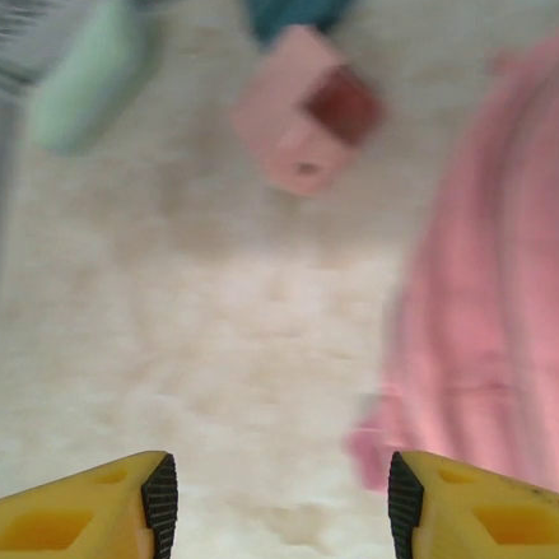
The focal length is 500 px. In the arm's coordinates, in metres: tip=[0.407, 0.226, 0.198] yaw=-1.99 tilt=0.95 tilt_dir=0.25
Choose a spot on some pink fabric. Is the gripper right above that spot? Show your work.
Pink fabric: pixel (536, 367)
Where the gripper would land: (526, 438)
Offset right in the picture ≈ 0.008 m
Offset up in the picture ≈ 0.029 m
Picture right, in the arm's axes = (cos(yaw), sin(yaw)) = (cos(-1.99), sin(-1.99)) = (-0.407, -0.913)
Picture up, in the arm's axes = (-sin(yaw), cos(yaw)) = (0.913, -0.407)
Move = offset right * picture right + offset up * picture up = 0.008 * (-0.407, -0.913) + 0.029 * (0.913, -0.407) = (0.023, -0.019) m
Goal = tip + move = (0.407, 0.226) + (0.023, -0.019) = (0.430, 0.207) m
Distance to move = sqrt(0.023^2 + (-0.019)^2) = 0.030 m
Lined up (within 0.02 m)? 0.030 >= 0.02, so no
